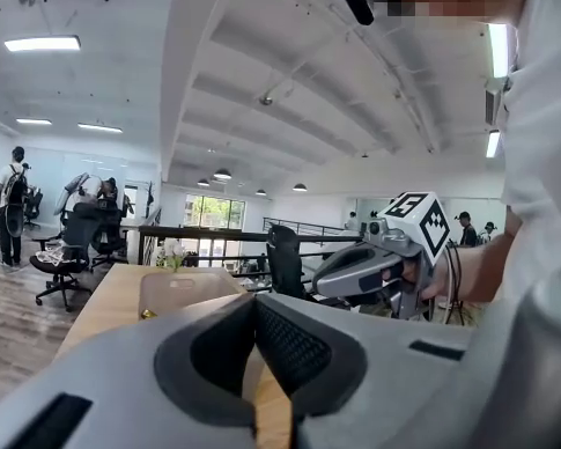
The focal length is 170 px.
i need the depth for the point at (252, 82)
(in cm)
274 cm.
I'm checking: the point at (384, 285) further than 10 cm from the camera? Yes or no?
Yes.
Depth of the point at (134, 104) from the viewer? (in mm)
2835 mm.
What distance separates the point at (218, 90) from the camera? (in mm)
2844 mm.
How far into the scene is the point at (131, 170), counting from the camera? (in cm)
392 cm.
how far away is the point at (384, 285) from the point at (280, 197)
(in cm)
673 cm.
